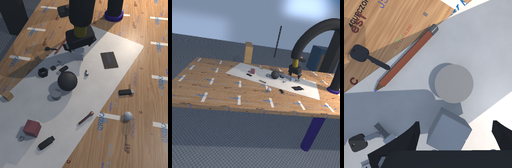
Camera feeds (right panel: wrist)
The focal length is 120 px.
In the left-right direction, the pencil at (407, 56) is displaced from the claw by 0.056 m to the left.
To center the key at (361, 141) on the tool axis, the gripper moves 0.114 m to the left and 0.037 m down.
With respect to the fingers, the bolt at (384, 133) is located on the left.
